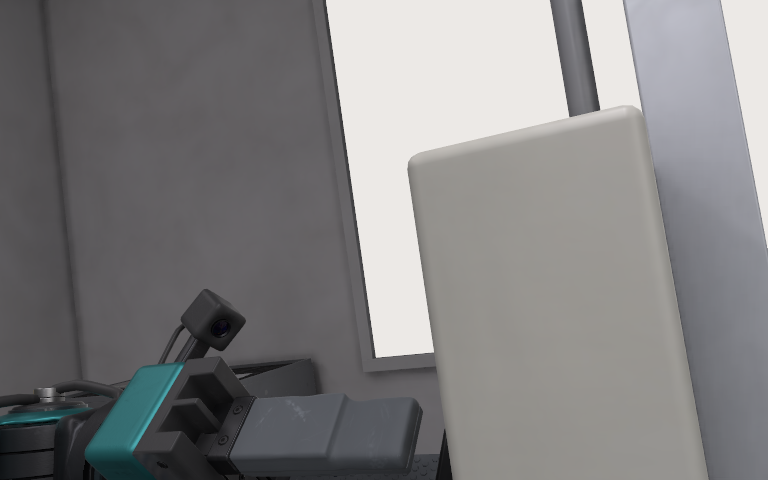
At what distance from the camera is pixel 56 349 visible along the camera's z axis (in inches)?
95.96

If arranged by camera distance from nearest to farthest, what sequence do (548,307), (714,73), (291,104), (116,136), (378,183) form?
(548,307), (714,73), (378,183), (291,104), (116,136)

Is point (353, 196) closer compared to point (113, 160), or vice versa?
point (353, 196)

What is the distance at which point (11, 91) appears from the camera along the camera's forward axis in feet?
8.00

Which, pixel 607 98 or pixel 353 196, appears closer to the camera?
pixel 607 98

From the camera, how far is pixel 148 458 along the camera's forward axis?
244 mm

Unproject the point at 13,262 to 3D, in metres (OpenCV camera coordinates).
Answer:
(-1.384, 0.084, 2.334)

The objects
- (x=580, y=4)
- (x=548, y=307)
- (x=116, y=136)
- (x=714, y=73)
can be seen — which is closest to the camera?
(x=548, y=307)

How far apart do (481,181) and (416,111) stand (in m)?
1.79

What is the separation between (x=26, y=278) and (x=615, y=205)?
2.62 m

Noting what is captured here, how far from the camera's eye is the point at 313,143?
2.09 metres

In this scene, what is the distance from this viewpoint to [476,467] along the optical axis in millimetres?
183

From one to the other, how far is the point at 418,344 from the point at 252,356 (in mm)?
629

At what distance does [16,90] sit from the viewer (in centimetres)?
246.0

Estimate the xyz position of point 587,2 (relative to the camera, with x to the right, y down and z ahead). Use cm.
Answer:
(56.3, -65.7, 172.9)

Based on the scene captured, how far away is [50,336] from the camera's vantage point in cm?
242.3

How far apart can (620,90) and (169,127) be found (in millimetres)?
1588

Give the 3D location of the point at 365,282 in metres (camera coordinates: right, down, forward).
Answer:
(-0.059, 0.136, 2.001)

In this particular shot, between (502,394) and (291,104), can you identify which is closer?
(502,394)

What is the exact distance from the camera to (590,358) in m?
0.17

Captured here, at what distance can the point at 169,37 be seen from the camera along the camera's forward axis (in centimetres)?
235.2

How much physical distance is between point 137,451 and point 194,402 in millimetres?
27

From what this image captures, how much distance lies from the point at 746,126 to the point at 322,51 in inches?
49.38
